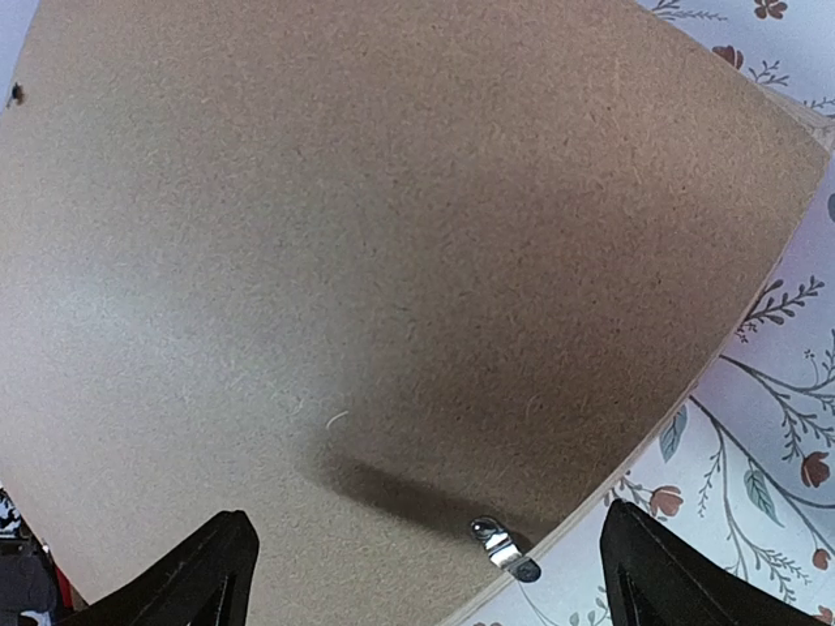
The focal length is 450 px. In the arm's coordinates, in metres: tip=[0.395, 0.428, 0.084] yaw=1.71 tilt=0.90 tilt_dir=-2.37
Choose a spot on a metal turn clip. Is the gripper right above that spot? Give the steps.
Metal turn clip: pixel (488, 531)
Going straight down, the gripper lands at: (443, 531)
Error right in the picture ≈ 0.009 m
Error up in the picture ≈ 0.000 m
Picture right, in the arm's axes = (cos(yaw), sin(yaw)) = (cos(1.71), sin(1.71)) = (-0.139, 0.990)
Picture up, in the arm's axes = (-sin(yaw), cos(yaw)) = (-0.990, -0.139)
Move = error right · picture right + error up · picture up = 0.009 · (-0.139, 0.990) + 0.000 · (-0.990, -0.139) = (-0.001, 0.009) m
Target = tip + move = (0.395, 0.428) + (-0.001, 0.009) = (0.394, 0.437) m
Distance to move = √((-0.001)² + 0.009²) = 0.009 m
Lined up (within 0.02 m)? 0.009 < 0.02, so yes
